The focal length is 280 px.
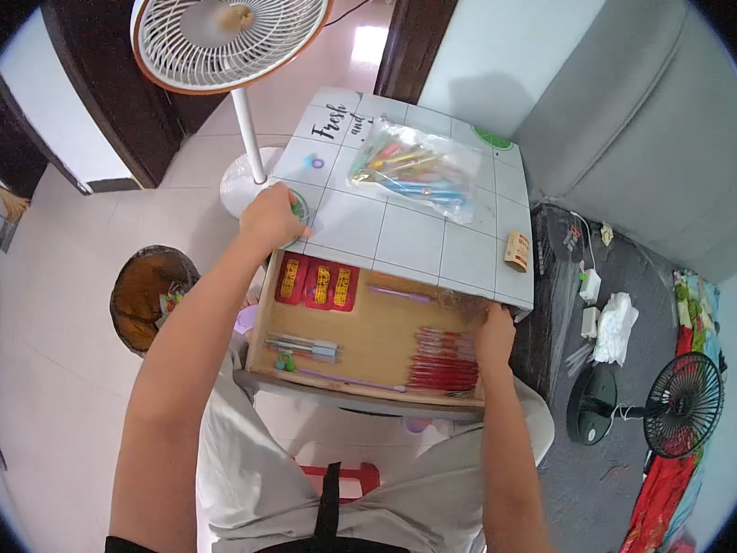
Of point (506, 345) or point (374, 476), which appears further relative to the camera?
point (374, 476)

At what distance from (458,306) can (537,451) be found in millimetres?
318

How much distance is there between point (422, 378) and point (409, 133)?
1.487 feet

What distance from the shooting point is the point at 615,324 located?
420mm

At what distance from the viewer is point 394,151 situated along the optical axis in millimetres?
462

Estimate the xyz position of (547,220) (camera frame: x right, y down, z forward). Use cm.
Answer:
(37.2, -12.0, 49.7)

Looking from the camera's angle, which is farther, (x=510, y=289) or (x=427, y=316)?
(x=427, y=316)

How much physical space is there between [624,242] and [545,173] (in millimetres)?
334

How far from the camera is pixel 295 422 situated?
2.306 ft

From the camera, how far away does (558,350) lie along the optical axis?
0.43 meters

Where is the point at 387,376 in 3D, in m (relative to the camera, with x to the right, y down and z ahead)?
(0.034, 0.181, 0.491)

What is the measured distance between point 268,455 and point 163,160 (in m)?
1.16

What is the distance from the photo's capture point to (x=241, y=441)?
0.31m

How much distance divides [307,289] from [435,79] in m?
0.53

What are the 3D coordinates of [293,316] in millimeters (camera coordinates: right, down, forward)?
(-133, 69, 484)

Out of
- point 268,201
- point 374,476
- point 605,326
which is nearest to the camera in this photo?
point 268,201

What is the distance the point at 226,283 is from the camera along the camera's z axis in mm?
255

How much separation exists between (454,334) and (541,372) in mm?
195

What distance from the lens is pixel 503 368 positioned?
36.1cm

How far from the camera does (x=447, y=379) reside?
491 millimetres

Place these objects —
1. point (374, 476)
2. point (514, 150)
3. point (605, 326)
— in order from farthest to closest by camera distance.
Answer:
point (374, 476) > point (514, 150) > point (605, 326)

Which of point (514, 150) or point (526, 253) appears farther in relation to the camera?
point (514, 150)

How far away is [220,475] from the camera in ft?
0.89
